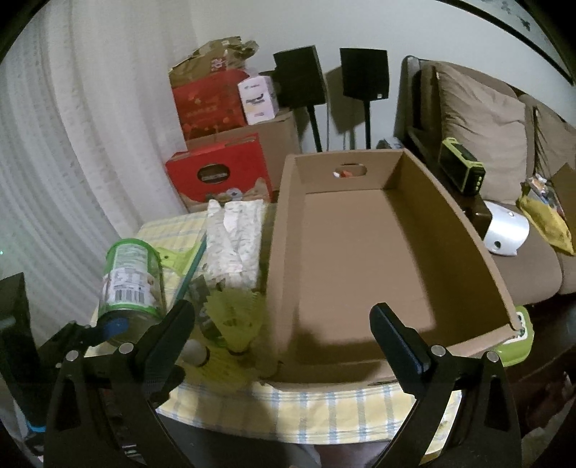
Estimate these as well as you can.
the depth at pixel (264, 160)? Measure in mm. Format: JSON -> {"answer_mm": 712}
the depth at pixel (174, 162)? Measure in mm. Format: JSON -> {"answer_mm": 636}
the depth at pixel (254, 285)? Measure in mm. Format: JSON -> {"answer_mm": 273}
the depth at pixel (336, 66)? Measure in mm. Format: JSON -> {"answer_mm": 741}
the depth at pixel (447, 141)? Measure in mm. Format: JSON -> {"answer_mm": 412}
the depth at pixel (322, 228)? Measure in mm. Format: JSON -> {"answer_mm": 363}
